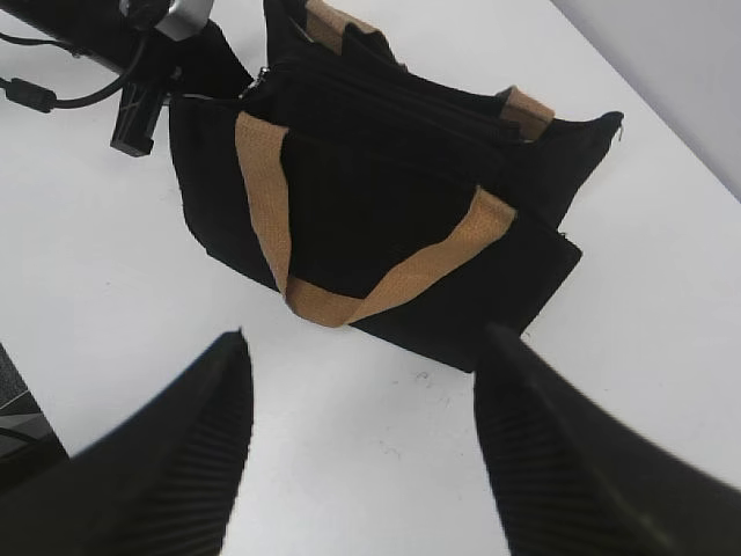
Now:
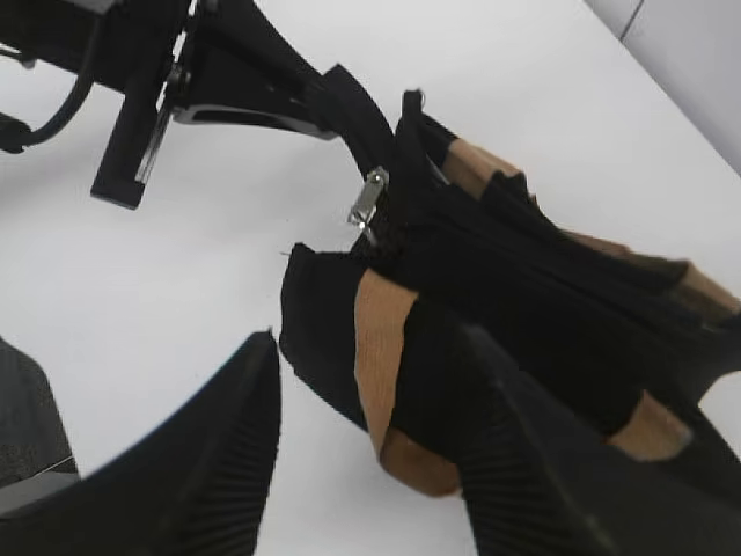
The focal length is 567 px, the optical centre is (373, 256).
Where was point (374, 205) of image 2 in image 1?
moved
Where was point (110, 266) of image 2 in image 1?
[13, 172]
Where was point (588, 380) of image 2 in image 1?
[435, 187]
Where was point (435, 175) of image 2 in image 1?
[301, 36]
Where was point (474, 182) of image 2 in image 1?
[333, 37]
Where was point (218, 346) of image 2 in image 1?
[130, 236]
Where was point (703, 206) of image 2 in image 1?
[562, 75]
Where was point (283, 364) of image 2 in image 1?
[195, 245]
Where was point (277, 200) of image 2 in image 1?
hidden
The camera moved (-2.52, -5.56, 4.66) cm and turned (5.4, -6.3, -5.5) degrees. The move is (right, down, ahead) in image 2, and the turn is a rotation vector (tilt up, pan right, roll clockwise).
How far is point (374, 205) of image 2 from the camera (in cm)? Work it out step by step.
Same point in image 1: it moved, so can't triangulate
Estimated depth ≈ 26.7 cm
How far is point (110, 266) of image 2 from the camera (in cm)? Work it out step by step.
Same point in image 1: (13, 172)
Lens distortion: small
Corrected for the turn = (13, 172) rotated by (-5.4, 6.3, 5.5) degrees = (105, 201)
Shift in y = 201 - 266 = -65 px
Pixels from centre = 201 - 256 = -55 px
Depth = (focal length × move down - pixels from centre × move ahead) / shift = (567 × (-5.56) - (-55) × 4.66) / (-65) = (-3152.52 - (-256.3)) / (-65) = -2896.22 / (-65) = 44.6 cm
